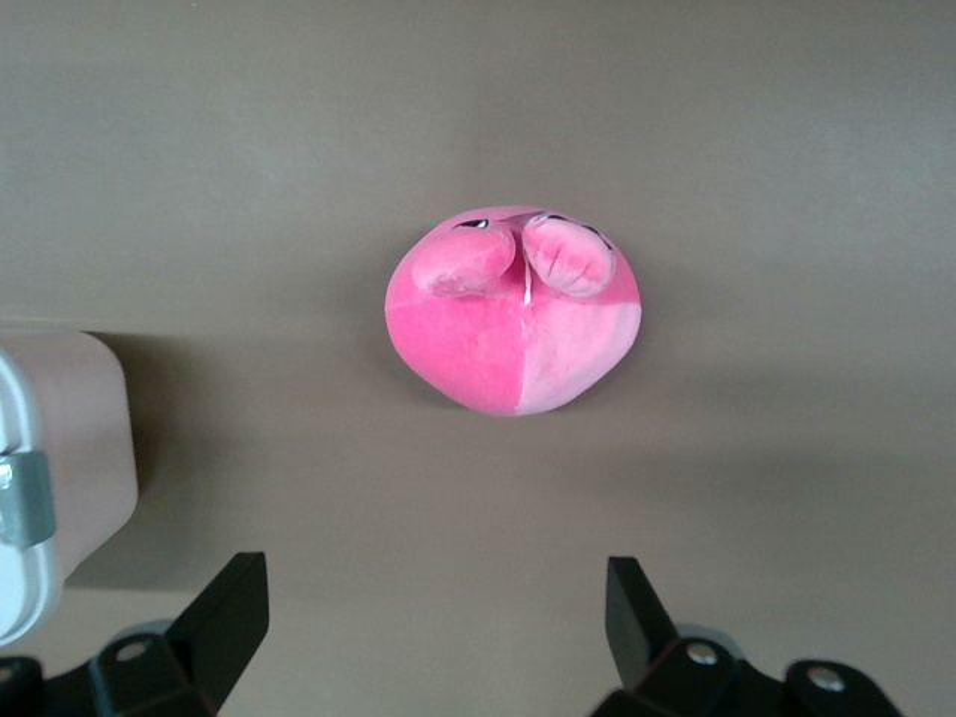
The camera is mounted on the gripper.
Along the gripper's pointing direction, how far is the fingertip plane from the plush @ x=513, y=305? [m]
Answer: It's 0.201 m.
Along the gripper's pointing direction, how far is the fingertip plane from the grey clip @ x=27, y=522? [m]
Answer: It's 0.220 m.
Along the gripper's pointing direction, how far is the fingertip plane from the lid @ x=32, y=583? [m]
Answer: It's 0.228 m.
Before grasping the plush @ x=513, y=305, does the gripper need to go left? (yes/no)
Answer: no
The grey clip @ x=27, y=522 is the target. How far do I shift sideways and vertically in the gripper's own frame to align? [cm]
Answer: Shift 29.5 cm left and 7.5 cm down.
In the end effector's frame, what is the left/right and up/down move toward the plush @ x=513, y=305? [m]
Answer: It's 0.032 m right and 0.071 m up in the gripper's frame.
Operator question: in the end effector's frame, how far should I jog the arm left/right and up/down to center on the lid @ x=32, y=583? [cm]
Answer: The sideways and vertical offset from the gripper's axis to the lid @ x=32, y=583 is 30.2 cm left and 12.3 cm down.
